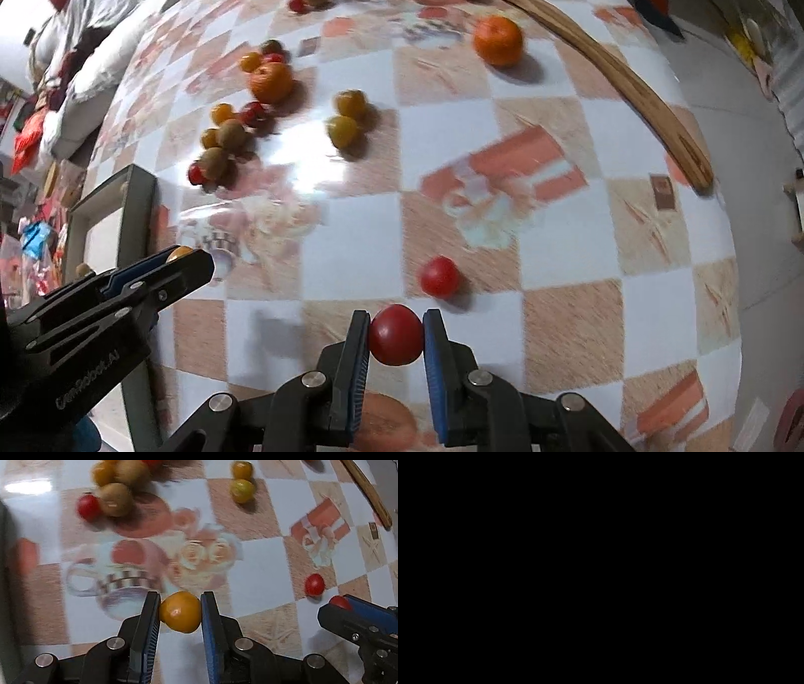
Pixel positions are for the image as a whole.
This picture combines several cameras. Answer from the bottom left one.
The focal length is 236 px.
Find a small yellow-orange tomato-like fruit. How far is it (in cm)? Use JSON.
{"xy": [180, 611], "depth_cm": 10.4}
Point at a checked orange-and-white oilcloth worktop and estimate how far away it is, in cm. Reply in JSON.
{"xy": [255, 521], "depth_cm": 21.2}
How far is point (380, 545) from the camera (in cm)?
24.7
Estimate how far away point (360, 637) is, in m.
0.104
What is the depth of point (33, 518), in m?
0.171
